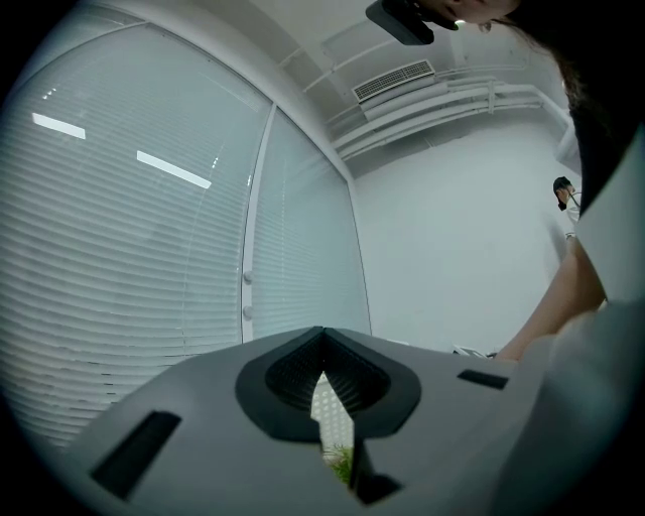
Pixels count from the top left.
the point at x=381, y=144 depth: 60.1 inches
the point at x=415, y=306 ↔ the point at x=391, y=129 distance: 74.4 inches
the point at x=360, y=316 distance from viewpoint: 41.9 inches
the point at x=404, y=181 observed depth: 57.1 inches
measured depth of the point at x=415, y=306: 42.8 inches
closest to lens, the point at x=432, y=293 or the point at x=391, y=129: the point at x=432, y=293
